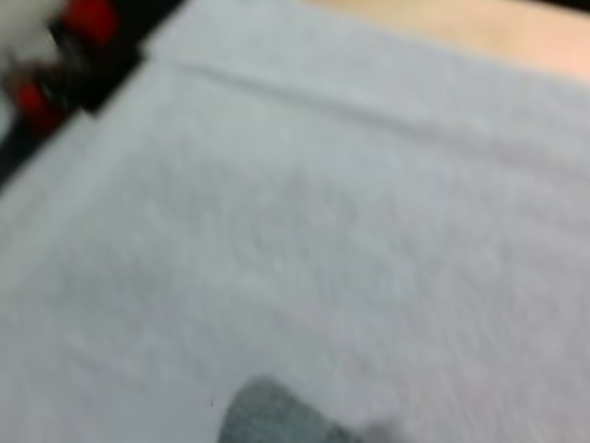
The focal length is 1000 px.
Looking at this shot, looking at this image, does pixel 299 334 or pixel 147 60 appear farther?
pixel 147 60

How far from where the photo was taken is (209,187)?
63.0 centimetres

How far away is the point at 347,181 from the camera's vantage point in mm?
620

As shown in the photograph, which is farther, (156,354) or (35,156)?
(35,156)

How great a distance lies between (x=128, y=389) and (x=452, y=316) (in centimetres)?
18.2

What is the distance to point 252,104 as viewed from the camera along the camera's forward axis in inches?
26.33

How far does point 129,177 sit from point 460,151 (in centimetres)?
20.7

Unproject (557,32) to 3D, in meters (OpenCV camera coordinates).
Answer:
(0.167, -0.120, 0.672)

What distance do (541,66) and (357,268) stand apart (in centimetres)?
18.8

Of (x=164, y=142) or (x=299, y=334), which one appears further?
(x=164, y=142)

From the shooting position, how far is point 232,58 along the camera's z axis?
69.8 centimetres

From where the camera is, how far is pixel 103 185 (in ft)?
2.106

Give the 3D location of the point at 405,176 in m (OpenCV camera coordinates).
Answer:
(0.066, -0.027, 0.616)

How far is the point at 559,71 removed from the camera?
0.652 m

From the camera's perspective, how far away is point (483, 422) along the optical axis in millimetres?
511

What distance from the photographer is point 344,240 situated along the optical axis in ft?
1.940

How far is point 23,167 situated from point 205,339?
19.4cm

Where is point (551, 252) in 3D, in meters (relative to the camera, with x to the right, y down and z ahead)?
(0.141, 0.017, 0.570)

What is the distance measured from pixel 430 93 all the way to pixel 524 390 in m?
0.217

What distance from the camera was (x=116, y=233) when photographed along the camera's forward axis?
0.616 m

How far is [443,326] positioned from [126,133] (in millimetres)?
255
